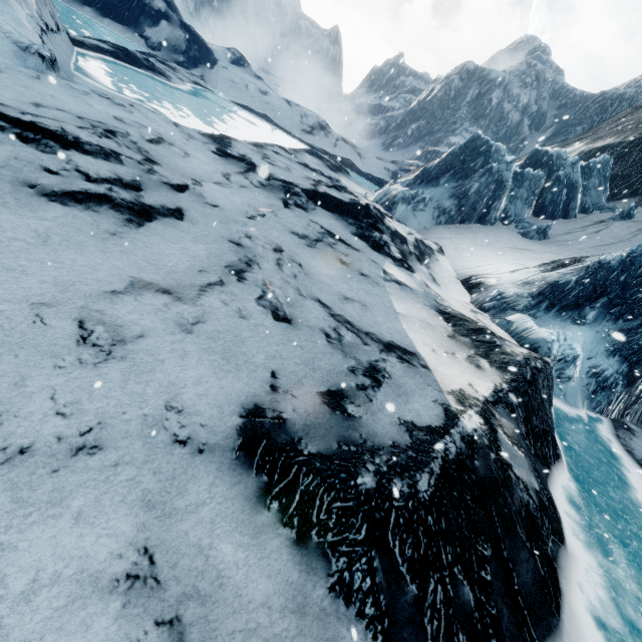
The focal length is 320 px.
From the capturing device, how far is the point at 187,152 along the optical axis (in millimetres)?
11805

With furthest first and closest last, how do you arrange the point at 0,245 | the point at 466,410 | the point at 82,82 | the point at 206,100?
the point at 206,100, the point at 82,82, the point at 466,410, the point at 0,245

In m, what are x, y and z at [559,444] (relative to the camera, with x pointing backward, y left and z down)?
(-8.91, -6.61, 3.44)

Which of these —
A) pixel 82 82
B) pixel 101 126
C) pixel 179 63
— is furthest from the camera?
pixel 179 63

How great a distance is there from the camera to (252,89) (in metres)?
38.5

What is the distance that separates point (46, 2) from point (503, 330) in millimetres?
25953

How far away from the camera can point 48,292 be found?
4418 mm

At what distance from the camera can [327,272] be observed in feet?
32.2

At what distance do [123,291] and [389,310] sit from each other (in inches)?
266

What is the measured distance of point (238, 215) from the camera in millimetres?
9508

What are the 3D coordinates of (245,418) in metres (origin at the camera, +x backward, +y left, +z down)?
(-4.27, 1.01, 1.30)

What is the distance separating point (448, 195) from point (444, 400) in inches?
837

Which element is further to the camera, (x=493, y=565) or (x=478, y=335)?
(x=478, y=335)

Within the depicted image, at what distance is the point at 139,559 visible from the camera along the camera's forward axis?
2848 millimetres

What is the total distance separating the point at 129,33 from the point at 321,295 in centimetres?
4304

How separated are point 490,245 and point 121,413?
73.9 ft

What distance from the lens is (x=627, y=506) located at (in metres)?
8.36

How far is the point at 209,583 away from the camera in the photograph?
2973mm

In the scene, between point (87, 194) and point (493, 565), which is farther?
point (87, 194)

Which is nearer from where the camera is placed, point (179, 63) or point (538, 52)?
point (179, 63)

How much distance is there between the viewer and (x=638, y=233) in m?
23.3

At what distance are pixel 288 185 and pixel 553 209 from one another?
78.3 ft

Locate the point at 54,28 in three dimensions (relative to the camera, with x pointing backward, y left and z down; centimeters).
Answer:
(-1566, 1299, -1426)
